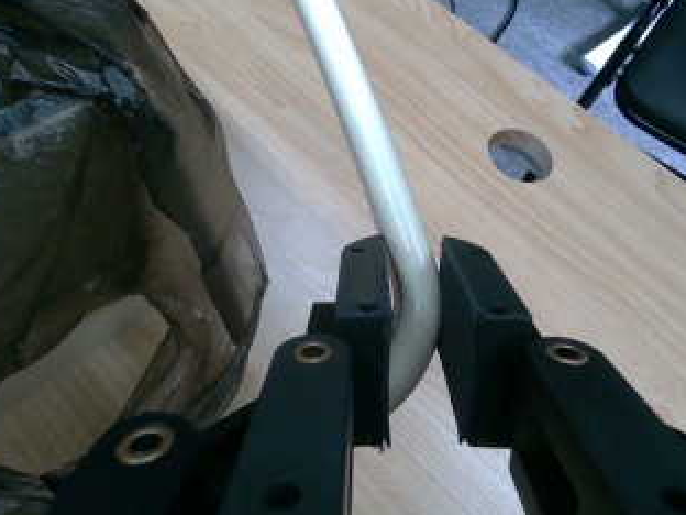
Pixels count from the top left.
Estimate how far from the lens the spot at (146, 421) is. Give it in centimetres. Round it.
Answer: 6 centimetres
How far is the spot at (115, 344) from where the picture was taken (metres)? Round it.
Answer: 0.25 metres
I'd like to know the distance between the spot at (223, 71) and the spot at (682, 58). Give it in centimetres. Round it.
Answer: 72 centimetres
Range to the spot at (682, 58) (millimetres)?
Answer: 696 millimetres
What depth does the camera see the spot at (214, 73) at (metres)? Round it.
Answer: 0.34 metres
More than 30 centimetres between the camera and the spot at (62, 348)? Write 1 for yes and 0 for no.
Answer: 0
